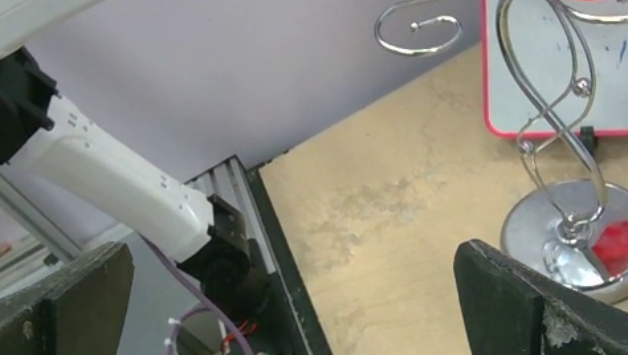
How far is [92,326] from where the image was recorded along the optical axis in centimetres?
11.8

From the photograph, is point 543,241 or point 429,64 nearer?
point 543,241

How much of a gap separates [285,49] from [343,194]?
0.754 feet

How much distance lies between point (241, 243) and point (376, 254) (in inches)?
6.59

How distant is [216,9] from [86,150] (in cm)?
35.3

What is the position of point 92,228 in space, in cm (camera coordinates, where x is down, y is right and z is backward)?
(8.1, -35.4, -90.3)

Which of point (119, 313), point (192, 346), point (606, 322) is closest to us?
point (606, 322)

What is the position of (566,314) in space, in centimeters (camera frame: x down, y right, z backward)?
(2.2, 4.1, -9.3)

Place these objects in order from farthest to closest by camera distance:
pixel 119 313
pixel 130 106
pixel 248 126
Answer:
1. pixel 248 126
2. pixel 130 106
3. pixel 119 313

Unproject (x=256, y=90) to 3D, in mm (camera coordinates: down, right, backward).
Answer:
(-128, -86, -855)

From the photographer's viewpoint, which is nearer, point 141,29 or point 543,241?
point 543,241

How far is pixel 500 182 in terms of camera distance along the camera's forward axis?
0.673 m

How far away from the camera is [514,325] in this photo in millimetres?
110

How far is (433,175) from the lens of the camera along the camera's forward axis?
2.370 ft

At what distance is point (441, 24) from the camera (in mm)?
875

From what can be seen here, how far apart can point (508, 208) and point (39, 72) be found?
49.2 centimetres

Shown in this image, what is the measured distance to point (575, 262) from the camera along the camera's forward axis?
0.543m

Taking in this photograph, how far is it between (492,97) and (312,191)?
26.5 centimetres

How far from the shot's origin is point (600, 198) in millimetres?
481

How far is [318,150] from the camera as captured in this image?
0.851m

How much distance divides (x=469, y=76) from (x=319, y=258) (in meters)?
0.346

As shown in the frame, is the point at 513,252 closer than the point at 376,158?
Yes

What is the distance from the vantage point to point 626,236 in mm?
540
